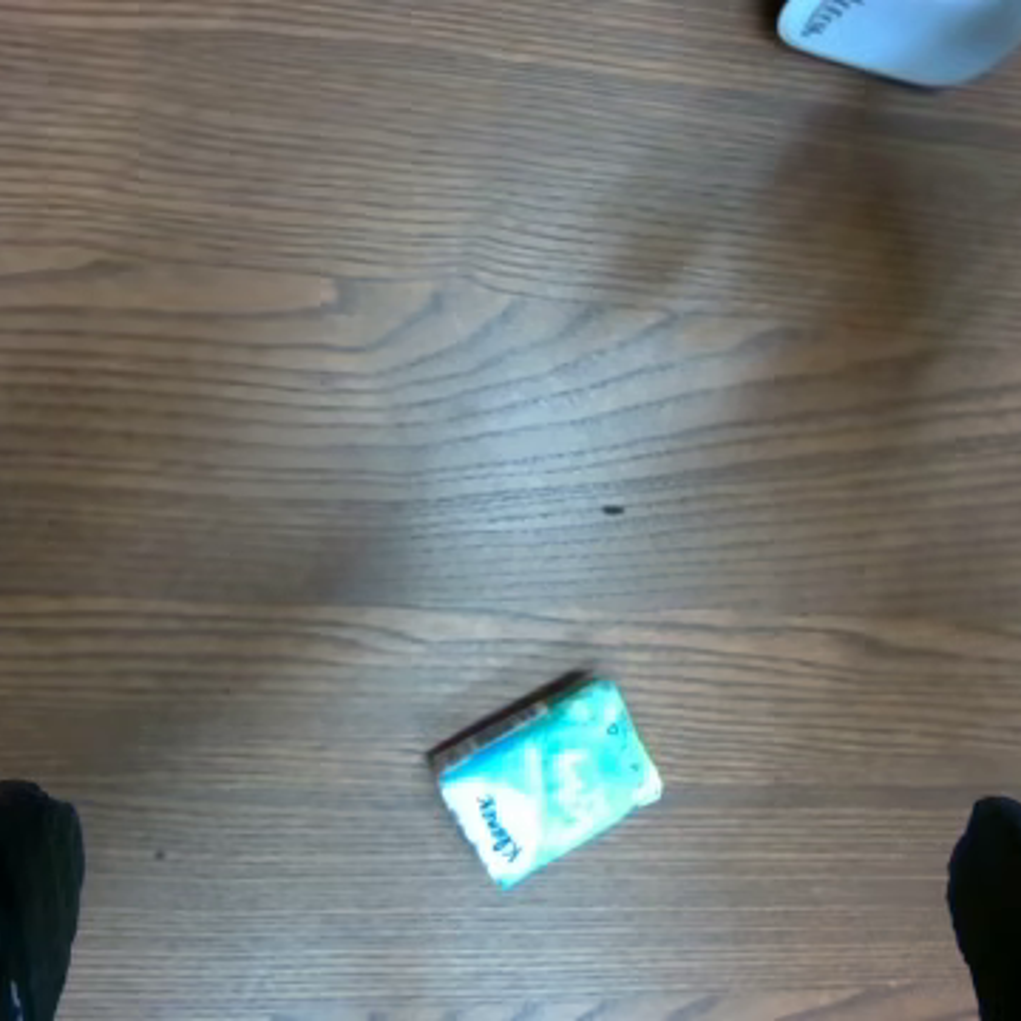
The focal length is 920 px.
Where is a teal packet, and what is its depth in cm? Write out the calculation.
Position in the image: (548, 775)
Edge pixels: (461, 825), (633, 731)
Apparent span = √((633 − 461)² + (825 − 731)²) = 196 px
Real span ≈ 7.2 cm
Distance = focal length × real span ÷ apparent span = 920 × 7.2 ÷ 196 = 33.8 cm
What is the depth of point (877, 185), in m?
0.38
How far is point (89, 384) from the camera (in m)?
0.33
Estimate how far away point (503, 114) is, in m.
0.35
